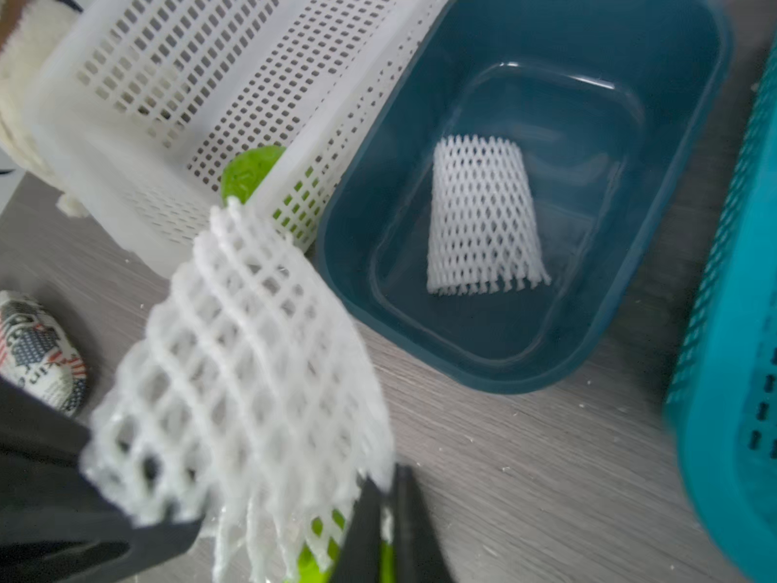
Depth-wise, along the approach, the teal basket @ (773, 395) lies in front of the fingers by 7.1 centimeters.
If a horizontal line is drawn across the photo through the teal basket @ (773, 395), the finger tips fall below it.
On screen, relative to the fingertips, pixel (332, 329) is higher.
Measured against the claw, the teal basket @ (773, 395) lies right.
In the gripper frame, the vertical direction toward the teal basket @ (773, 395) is down.
